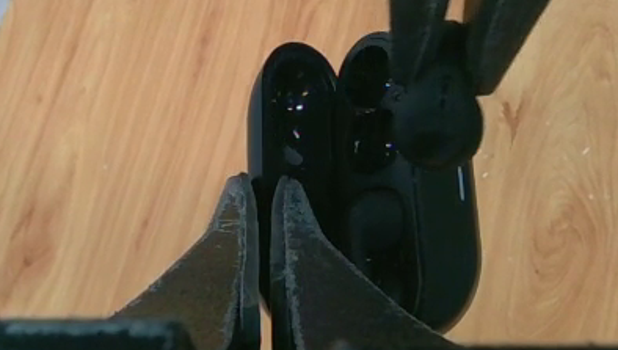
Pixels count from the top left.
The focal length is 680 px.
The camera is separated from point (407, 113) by 12 cm.
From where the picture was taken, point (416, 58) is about 11 cm away.
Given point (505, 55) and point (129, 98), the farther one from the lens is point (129, 98).
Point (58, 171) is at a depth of 55 cm.
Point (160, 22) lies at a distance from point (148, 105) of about 7 cm.
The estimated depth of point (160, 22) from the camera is 54 cm.
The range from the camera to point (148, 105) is 52 cm.
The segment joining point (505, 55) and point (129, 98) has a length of 46 cm.
